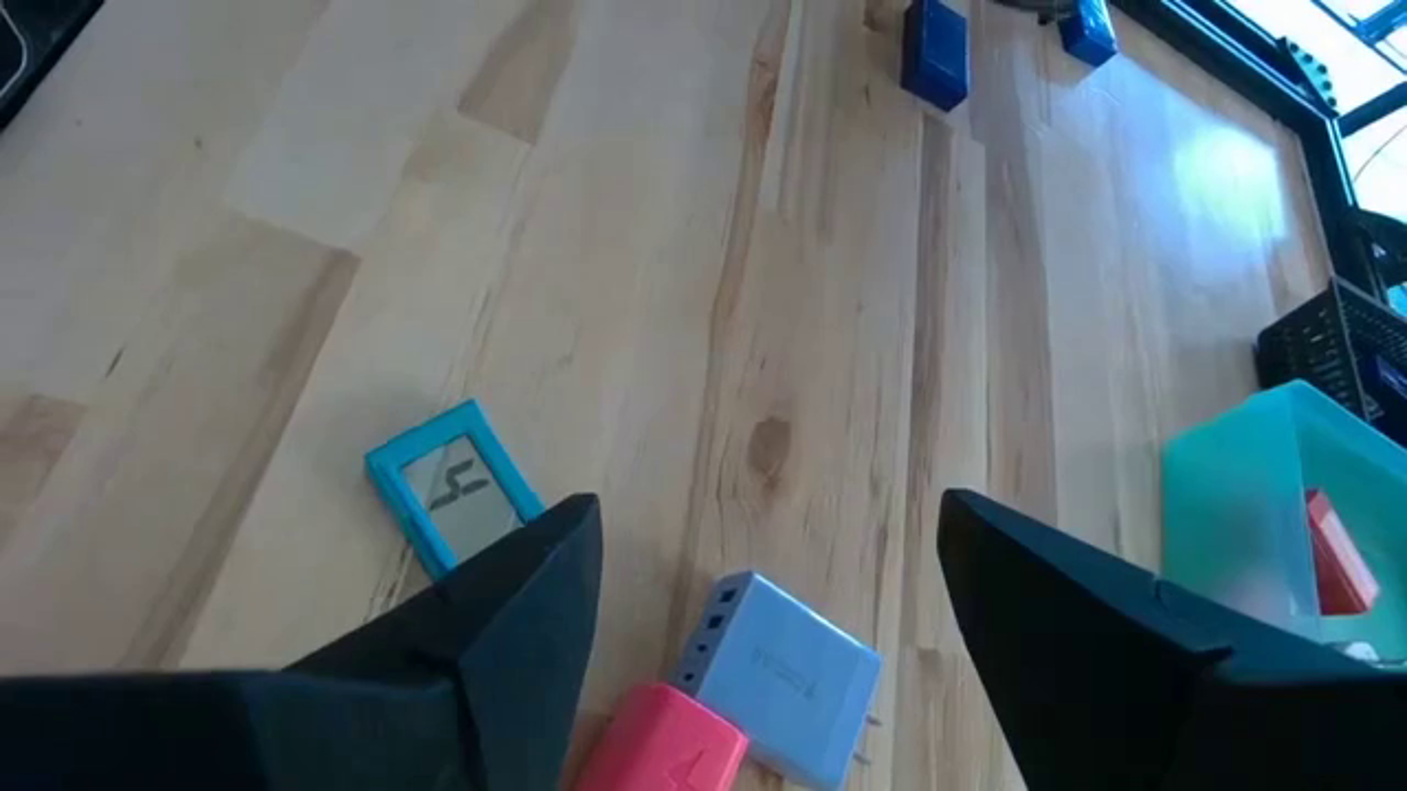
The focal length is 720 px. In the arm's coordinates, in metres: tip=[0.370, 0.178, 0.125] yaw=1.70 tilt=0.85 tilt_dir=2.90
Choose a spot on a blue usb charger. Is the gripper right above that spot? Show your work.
Blue usb charger: pixel (774, 649)
Going straight down, the gripper lands at: (587, 616)
Error right in the image ≈ 0.053 m
Error up in the image ≈ -0.010 m
Image right, in the arm's axes = (cos(yaw), sin(yaw)) = (cos(1.70), sin(1.70)) = (-0.129, 0.992)
Image up, in the arm's axes = (-sin(yaw), cos(yaw)) = (-0.992, -0.129)
Move = error right * image right + error up * image up = 0.053 * (-0.129, 0.992) + (-0.010) * (-0.992, -0.129) = (0.003, 0.054) m
Goal = tip + move = (0.370, 0.178) + (0.003, 0.054) = (0.373, 0.232) m
Distance to move = sqrt(0.003^2 + 0.054^2) = 0.054 m
Lined up (within 0.02 m)? 0.054 >= 0.02, so no
